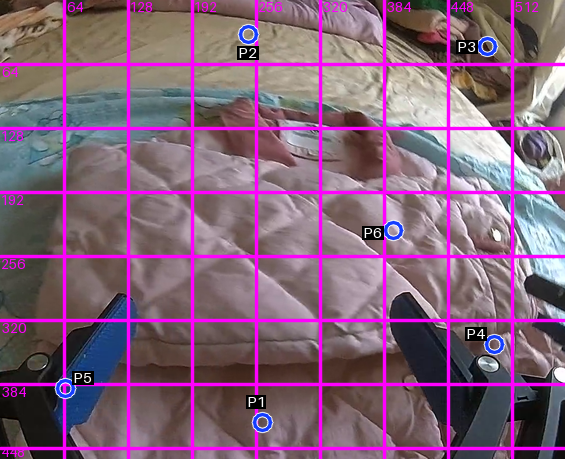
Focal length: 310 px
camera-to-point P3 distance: 117.2 centimetres
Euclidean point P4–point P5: 32.6 centimetres
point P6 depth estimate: 24.2 centimetres
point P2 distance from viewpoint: 72.8 centimetres
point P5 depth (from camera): 5.7 centimetres
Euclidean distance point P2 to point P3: 133.8 centimetres
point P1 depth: 16.5 centimetres
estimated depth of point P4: 23.9 centimetres
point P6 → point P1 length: 17.2 centimetres
